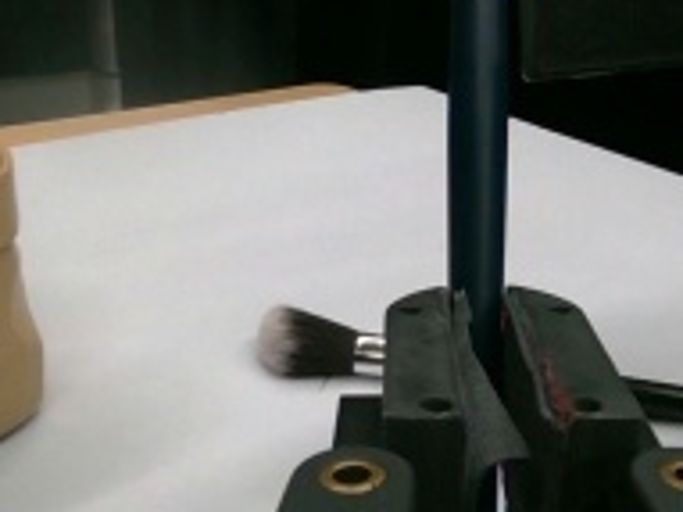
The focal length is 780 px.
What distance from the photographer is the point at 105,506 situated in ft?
0.671

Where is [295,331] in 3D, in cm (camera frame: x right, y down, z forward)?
(-1.5, 2.5, 26.1)

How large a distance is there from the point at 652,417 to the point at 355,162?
25.8cm

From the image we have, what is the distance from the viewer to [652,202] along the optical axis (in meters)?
0.446

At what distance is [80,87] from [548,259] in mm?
1625

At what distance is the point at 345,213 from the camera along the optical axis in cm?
39.7

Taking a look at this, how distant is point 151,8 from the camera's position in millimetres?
1904

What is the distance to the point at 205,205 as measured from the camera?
0.392 meters

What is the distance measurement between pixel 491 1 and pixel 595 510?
5.6 centimetres

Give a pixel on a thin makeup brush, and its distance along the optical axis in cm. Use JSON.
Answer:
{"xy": [477, 119], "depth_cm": 8.7}

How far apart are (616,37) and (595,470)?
106mm

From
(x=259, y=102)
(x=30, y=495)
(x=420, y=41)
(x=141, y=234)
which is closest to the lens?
(x=30, y=495)

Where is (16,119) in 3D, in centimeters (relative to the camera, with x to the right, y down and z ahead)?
(-68.9, -28.6, 174.3)

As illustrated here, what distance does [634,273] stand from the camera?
1.174 ft

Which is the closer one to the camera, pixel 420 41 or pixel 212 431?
pixel 212 431

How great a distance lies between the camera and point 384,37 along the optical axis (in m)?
1.492

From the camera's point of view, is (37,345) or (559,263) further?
(559,263)

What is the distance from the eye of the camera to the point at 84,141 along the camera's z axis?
0.458 meters
